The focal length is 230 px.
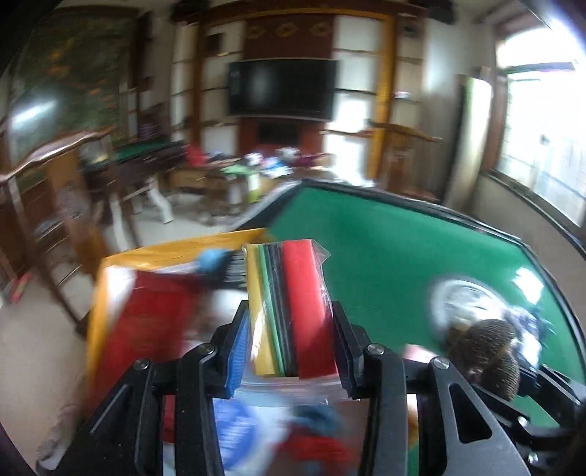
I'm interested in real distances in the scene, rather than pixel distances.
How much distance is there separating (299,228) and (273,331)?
13.10 inches

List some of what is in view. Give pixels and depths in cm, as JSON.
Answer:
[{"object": "yellow box", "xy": [176, 249], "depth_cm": 26.5}]

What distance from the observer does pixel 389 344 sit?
22.4 cm

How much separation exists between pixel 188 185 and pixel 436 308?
2630mm

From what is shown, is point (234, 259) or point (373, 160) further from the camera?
point (373, 160)

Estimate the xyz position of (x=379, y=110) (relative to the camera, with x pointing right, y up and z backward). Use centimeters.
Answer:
(86.6, 133.1, -177.1)

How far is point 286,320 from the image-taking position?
10.6 centimetres

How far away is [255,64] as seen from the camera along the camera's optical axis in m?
1.755

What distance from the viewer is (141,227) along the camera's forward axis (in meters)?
1.769

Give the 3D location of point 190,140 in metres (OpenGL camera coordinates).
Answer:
(-1.262, 1.365, -2.430)

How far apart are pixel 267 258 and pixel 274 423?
125 mm

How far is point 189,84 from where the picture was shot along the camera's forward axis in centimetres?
202.3

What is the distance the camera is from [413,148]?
1125 mm

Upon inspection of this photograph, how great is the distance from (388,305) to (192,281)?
0.790ft

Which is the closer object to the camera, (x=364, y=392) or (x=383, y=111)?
(x=364, y=392)

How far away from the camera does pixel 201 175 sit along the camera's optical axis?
2268 millimetres

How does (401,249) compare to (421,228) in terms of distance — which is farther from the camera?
(421,228)

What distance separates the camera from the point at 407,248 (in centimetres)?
39.7
